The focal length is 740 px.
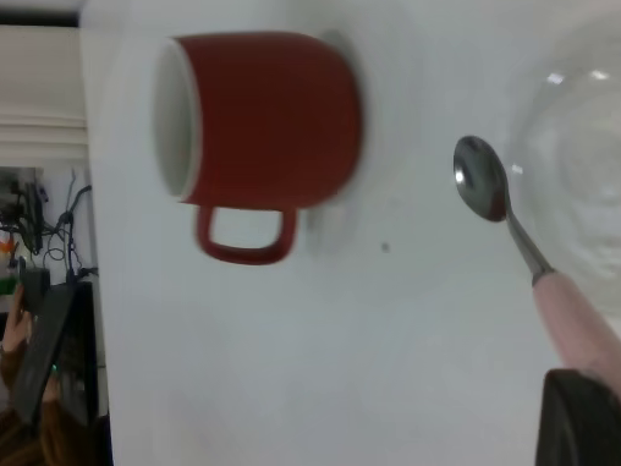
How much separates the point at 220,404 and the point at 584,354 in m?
0.500

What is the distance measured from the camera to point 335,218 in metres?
0.408

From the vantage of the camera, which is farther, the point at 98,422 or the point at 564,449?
the point at 98,422

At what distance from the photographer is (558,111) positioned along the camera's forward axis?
26.0 centimetres

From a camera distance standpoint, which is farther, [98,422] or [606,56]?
[98,422]

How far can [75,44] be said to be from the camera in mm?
964

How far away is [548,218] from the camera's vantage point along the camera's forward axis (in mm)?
269

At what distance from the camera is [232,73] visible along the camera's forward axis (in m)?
0.339

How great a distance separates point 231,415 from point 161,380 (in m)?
0.187

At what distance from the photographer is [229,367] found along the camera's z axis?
57.3 centimetres

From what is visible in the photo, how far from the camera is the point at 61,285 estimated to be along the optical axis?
1533mm

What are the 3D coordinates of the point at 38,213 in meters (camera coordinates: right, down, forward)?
(-0.677, -0.049, 1.885)

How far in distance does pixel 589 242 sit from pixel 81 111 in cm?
81.7

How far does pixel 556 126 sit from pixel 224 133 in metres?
0.146

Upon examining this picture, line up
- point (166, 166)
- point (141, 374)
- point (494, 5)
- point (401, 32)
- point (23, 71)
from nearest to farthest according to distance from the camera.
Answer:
point (494, 5) → point (401, 32) → point (166, 166) → point (141, 374) → point (23, 71)

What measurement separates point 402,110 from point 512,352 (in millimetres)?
121

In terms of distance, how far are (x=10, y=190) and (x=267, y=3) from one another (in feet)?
6.244

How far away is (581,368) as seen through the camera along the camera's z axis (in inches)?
4.82

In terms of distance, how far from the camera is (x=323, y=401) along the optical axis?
17.27 inches

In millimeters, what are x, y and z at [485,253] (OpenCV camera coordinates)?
(71, 8, 301)

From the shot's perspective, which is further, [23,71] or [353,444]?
[23,71]

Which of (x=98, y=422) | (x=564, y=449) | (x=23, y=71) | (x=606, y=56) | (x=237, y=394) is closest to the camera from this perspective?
(x=564, y=449)

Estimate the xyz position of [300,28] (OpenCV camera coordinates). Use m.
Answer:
(-0.006, -0.117, 0.424)
